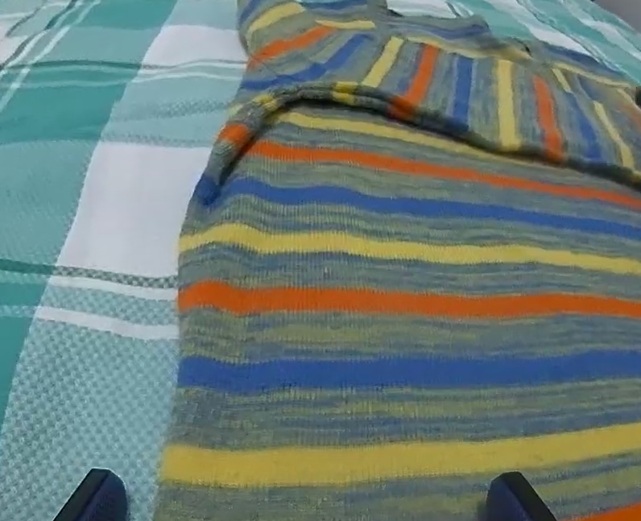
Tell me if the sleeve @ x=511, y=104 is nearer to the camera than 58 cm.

Yes.

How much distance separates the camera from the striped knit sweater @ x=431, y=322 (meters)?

0.16

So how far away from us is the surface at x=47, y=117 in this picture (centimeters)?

22

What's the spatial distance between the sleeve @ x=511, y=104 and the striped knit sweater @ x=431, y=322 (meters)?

0.20

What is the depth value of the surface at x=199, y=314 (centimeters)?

14

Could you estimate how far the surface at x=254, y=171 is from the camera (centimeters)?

20

